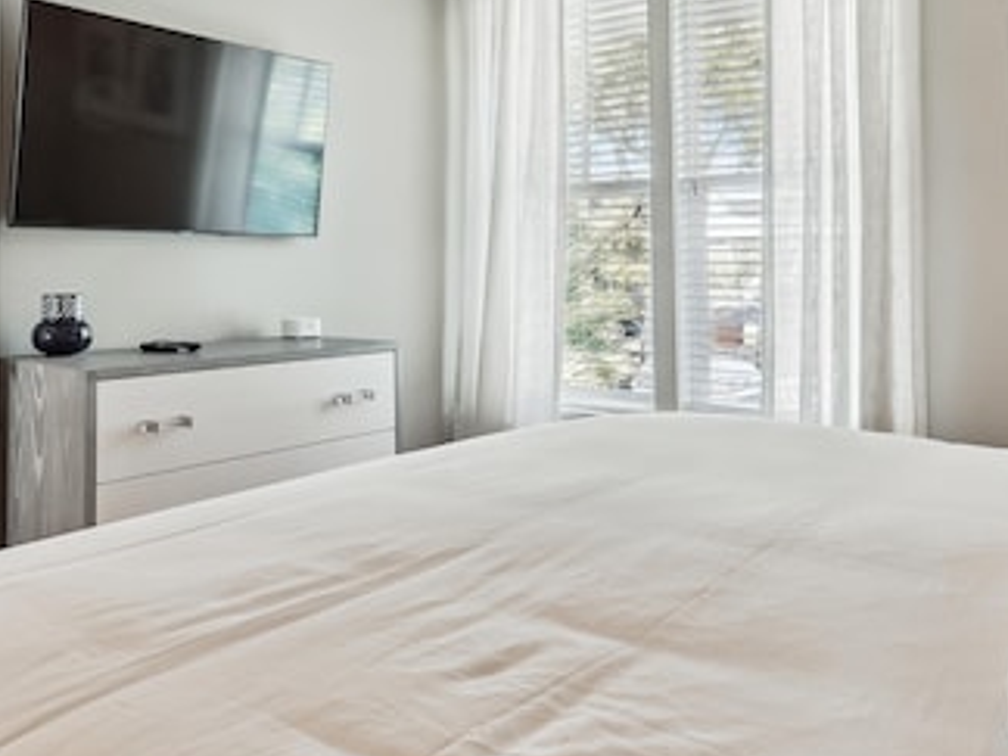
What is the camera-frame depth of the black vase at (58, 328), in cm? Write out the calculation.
Edges: (62, 291), (62, 357)
Actual span parallel to the image plane: about 19.9 cm
Span in pixels = 357 - 291 = 66 px
Focal length: about 910 px
Distance from the camera = focal length * actual span / span in pixels = 910 * 19.9 / 66 = 274.4 cm
